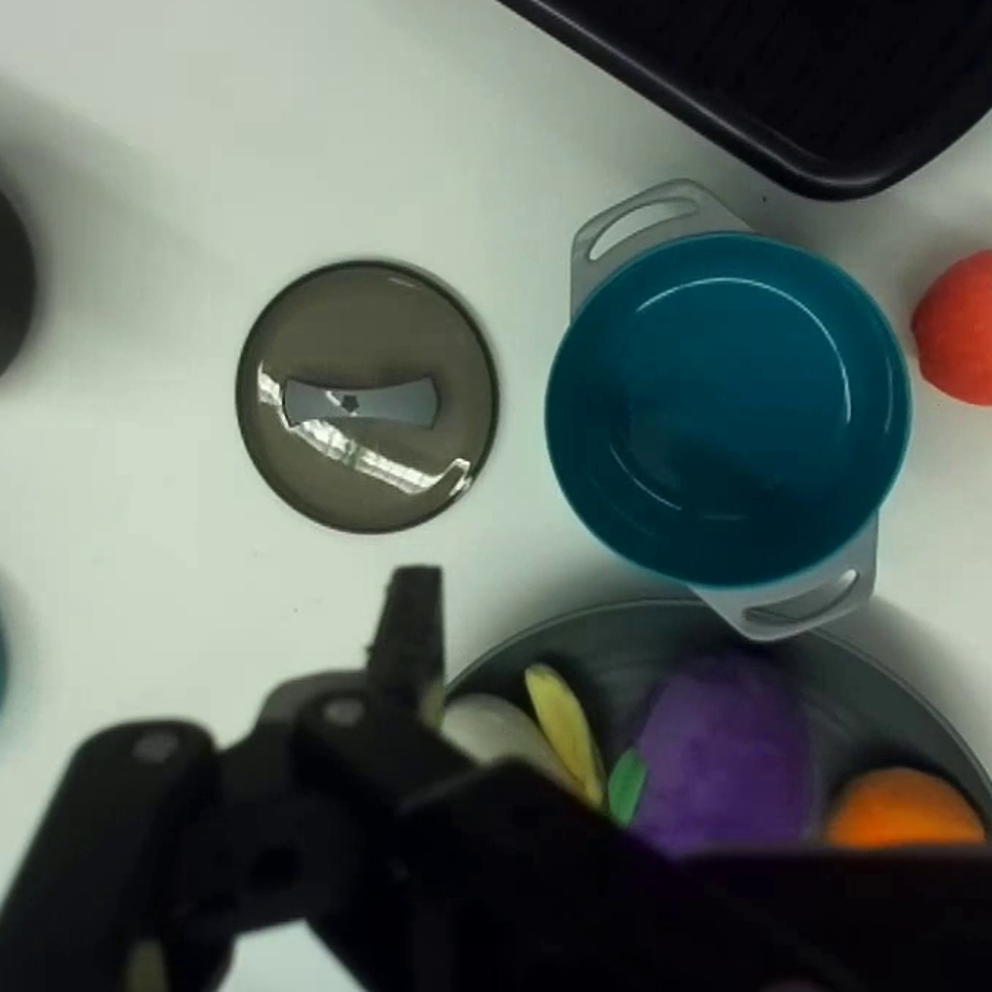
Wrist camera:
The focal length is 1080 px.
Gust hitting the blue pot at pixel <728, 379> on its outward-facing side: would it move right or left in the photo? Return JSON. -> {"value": "left"}
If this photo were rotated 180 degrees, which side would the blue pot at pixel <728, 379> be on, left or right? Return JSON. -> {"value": "left"}
